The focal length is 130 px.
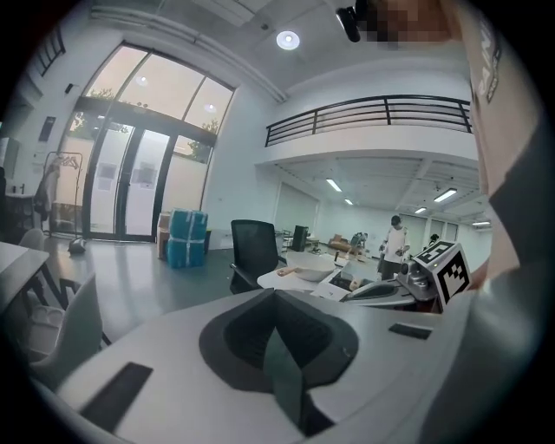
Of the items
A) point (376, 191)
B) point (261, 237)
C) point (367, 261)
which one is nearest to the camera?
point (261, 237)

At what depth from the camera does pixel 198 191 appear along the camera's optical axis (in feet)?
9.373

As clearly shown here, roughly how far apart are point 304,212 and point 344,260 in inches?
158.80

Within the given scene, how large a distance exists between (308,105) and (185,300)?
480.7cm

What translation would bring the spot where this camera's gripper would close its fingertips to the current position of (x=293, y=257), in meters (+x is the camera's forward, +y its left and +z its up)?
(0.741, -0.096, -0.179)

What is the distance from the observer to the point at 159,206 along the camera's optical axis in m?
2.252

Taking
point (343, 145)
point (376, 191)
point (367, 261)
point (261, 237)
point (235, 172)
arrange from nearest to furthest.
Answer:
point (261, 237) < point (343, 145) < point (235, 172) < point (376, 191) < point (367, 261)

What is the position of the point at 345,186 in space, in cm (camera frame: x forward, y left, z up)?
(461.4, -261.0, 137.5)

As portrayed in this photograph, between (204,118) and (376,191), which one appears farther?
(376,191)

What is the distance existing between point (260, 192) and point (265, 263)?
314.7 cm

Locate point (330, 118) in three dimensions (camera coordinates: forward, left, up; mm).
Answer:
(2306, -1164, 2295)

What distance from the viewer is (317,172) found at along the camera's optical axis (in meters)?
4.000

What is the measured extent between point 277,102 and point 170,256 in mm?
5358

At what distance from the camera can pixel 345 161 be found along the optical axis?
285.5 cm

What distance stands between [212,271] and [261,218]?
2470mm

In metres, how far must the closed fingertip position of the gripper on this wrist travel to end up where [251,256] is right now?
1.011

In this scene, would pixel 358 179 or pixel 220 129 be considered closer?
pixel 220 129

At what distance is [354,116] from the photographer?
2.007 m

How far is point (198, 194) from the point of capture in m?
2.875

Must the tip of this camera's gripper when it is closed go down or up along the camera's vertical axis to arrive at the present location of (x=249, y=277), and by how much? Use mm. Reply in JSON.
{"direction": "down", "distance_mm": 287}

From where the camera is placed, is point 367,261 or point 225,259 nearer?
point 225,259

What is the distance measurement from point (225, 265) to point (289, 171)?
147.21 inches

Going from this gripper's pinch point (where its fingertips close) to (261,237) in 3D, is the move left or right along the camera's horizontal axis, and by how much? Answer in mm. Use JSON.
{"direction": "left", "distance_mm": 164}

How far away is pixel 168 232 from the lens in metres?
1.831

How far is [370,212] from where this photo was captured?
568.9 centimetres

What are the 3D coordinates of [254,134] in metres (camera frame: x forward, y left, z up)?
(3.381, 0.687, 2.578)

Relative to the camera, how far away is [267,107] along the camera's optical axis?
11.261 feet
